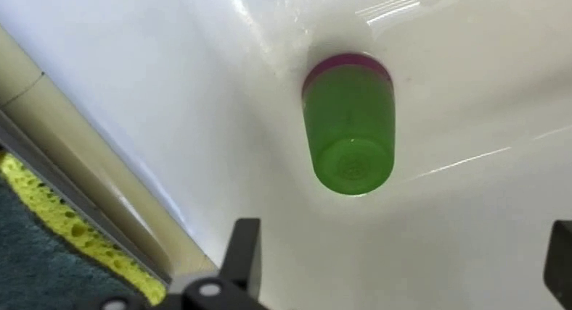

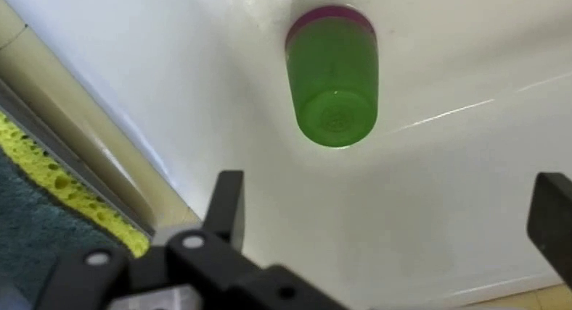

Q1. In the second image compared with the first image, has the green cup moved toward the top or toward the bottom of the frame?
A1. toward the top

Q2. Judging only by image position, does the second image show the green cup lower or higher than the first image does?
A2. higher

